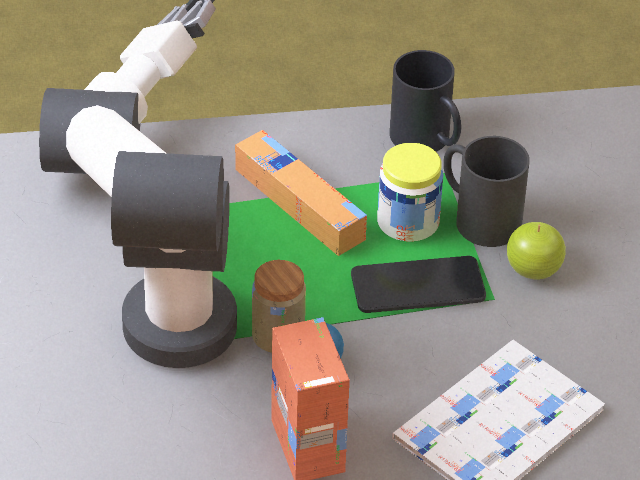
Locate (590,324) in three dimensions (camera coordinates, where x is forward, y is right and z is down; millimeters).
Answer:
(2748, 323, 101)

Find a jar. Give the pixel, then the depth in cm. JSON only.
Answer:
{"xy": [276, 299], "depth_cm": 263.3}

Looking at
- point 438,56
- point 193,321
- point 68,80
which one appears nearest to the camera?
point 193,321

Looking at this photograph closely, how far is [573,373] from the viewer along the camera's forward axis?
269.1 centimetres

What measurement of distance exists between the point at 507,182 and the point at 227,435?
46.4 centimetres

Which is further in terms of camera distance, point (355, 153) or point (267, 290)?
point (355, 153)

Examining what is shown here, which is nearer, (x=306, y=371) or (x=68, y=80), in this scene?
(x=306, y=371)

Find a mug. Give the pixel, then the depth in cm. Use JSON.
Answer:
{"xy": [423, 100], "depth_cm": 288.9}

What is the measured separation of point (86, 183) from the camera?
2.902 meters

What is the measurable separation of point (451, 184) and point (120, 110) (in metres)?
0.422

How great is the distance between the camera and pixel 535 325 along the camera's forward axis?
274.4cm

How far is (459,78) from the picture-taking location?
4.203 m

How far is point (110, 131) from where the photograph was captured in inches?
104.63

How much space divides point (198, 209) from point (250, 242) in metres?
0.404

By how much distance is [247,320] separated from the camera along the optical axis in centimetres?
273.8

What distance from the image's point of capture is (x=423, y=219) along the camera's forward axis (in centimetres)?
280.8

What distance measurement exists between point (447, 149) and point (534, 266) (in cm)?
19.2

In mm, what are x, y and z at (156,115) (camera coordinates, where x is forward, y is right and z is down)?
(4112, -292, -222)

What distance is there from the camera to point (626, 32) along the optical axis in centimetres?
430.7
